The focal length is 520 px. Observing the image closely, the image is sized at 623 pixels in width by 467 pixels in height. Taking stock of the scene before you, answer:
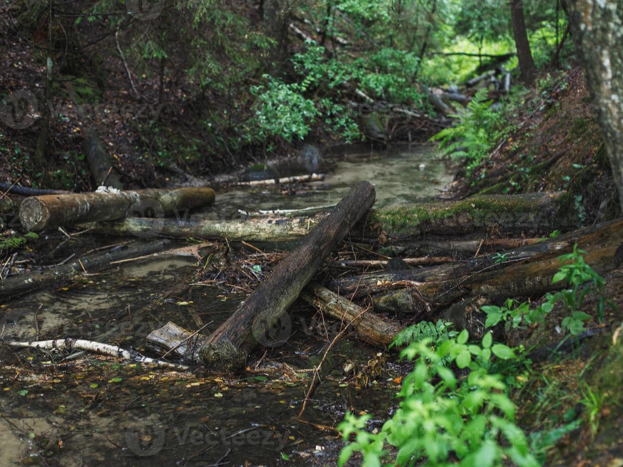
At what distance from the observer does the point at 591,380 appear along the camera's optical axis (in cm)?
284

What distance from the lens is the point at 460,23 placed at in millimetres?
20407

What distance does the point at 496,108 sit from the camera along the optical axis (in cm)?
1351

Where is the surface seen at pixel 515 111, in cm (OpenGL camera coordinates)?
(431, 259, -1112)

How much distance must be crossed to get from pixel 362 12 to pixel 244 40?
4.63 meters

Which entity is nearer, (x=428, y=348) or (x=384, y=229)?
(x=428, y=348)

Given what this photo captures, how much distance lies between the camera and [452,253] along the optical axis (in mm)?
6387

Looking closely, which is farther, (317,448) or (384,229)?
(384,229)

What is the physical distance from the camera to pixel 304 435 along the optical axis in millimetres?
3611

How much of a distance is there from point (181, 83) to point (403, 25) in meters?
8.20

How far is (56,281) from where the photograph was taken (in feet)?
20.5

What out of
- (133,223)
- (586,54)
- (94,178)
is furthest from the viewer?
(94,178)

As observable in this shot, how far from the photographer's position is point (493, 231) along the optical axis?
21.0 ft

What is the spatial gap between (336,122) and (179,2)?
770 cm

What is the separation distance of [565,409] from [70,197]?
6577 mm

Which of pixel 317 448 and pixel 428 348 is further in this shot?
pixel 428 348

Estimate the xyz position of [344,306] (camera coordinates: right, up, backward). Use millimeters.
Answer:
(336, -746, -5329)

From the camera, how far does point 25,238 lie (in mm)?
7117

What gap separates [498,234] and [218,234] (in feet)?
12.6

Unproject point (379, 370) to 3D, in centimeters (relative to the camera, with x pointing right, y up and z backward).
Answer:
(58, -116, -443)

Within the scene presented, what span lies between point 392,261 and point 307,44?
34.2ft

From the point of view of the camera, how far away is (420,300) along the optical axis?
521 cm

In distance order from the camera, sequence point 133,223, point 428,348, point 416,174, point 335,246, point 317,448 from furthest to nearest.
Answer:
point 416,174 → point 133,223 → point 335,246 → point 428,348 → point 317,448
